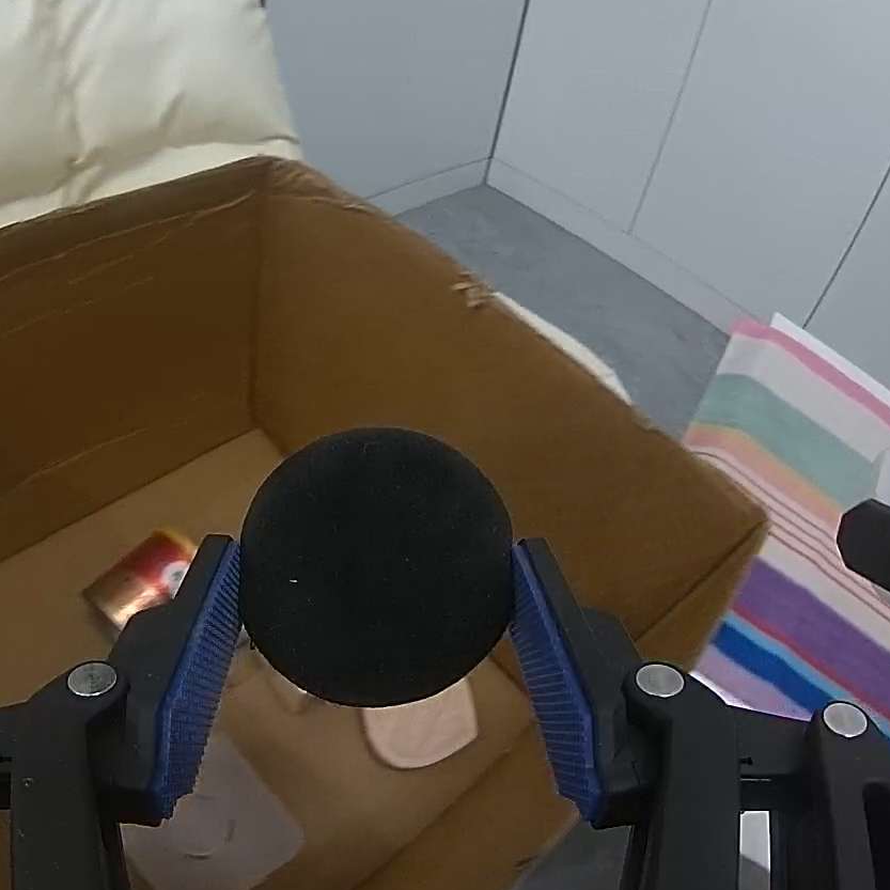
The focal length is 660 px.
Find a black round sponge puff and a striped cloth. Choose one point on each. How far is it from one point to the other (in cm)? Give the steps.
Black round sponge puff: pixel (377, 541), depth ≈ 11.4 cm
Striped cloth: pixel (787, 420), depth ≈ 50.2 cm
Offset in the image plane ≈ 37.1 cm
Depth offset = 50.2 − 11.4 = 38.8 cm
Total distance = √(offset in the image plane² + depth offset²) = √(37.1² + 38.8²) = 53.7 cm
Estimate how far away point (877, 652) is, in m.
0.342
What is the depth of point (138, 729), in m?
0.068
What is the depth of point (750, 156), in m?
1.134
